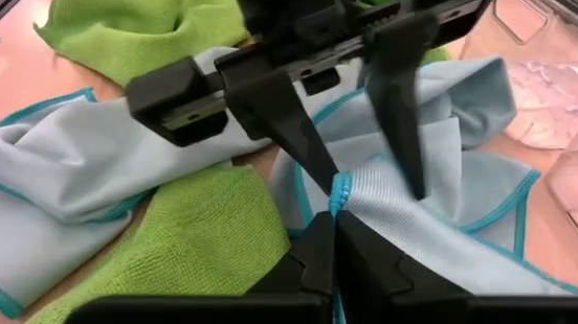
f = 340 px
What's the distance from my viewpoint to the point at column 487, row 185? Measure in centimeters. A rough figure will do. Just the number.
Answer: 23
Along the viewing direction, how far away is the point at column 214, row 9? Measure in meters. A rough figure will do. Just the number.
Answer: 0.36
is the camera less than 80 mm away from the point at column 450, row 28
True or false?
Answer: False
